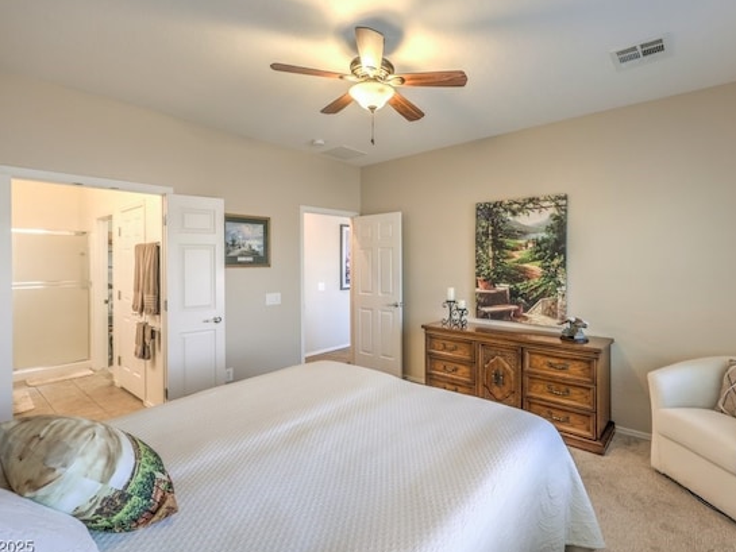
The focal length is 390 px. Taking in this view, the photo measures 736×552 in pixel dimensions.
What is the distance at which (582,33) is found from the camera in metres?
2.09

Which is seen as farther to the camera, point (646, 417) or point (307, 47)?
point (646, 417)

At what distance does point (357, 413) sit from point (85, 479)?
43.7 inches

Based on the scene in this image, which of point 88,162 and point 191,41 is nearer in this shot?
point 191,41

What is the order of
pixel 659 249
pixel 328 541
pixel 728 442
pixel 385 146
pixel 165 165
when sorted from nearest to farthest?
pixel 328 541 → pixel 728 442 → pixel 659 249 → pixel 165 165 → pixel 385 146

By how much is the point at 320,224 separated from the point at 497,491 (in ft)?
17.5

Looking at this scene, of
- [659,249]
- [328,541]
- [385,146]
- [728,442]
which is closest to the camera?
[328,541]

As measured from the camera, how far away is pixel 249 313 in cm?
409

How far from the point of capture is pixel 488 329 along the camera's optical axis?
3.63 metres

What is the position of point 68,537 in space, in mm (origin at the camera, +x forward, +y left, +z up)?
(895, 662, -581)

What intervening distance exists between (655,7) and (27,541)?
3.05m

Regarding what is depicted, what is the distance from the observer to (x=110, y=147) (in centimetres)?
318

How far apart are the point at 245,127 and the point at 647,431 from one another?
4.38 m

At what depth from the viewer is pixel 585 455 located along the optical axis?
2.76 meters

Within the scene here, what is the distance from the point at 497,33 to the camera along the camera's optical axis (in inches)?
83.6

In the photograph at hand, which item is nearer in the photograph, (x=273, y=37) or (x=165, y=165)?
(x=273, y=37)

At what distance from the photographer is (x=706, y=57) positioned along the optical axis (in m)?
2.30

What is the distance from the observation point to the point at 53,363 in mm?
5222

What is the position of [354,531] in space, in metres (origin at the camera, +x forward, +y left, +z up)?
(1.08, 0.03, -0.71)

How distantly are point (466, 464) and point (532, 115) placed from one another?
3020mm

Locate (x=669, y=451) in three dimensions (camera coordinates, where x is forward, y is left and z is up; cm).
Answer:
(237, -194, -113)

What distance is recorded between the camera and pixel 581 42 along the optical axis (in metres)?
2.18

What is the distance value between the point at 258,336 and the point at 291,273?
779 mm
